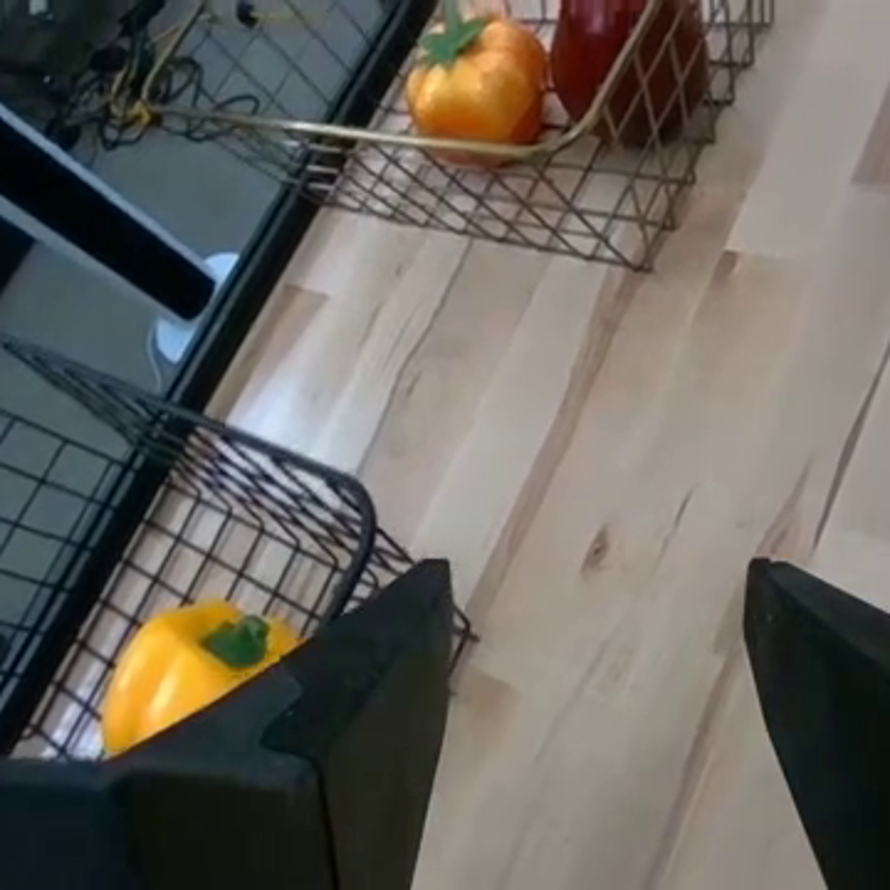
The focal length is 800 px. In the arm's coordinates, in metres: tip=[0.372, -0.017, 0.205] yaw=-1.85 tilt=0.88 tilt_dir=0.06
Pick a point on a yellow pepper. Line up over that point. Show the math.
Yellow pepper: pixel (201, 646)
Going straight down, the gripper lands at: (781, 752)
Error right in the image ≈ -0.224 m
Error up in the image ≈ 0.046 m
Image right, in the arm's axes = (cos(yaw), sin(yaw)) = (cos(-1.85), sin(-1.85)) = (-0.276, -0.961)
Image up, in the arm's axes = (-sin(yaw), cos(yaw)) = (0.961, -0.276)
Move = error right · image right + error up · image up = -0.224 · (-0.276, -0.961) + 0.046 · (0.961, -0.276) = (0.106, 0.203) m
New position = tip + move = (0.372, -0.017) + (0.106, 0.203) = (0.478, 0.186) m
Length of the move = √(0.106² + 0.203²) = 0.229 m
Already lined up (within 0.02 m)? 0.229 ≥ 0.02, so no
